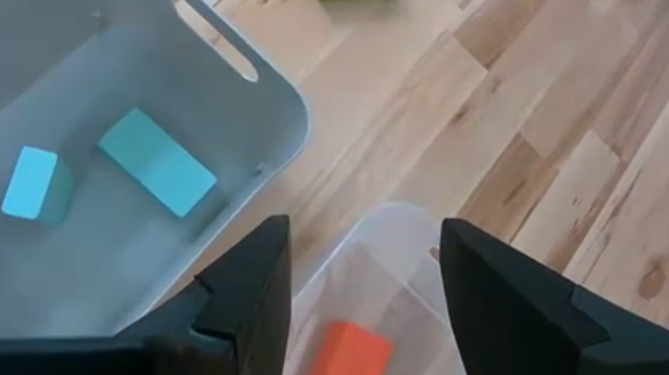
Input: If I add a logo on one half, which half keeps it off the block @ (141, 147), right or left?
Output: right
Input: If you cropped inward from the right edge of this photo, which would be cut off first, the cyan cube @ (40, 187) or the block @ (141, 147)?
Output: the block
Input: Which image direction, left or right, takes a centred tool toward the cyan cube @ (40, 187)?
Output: left
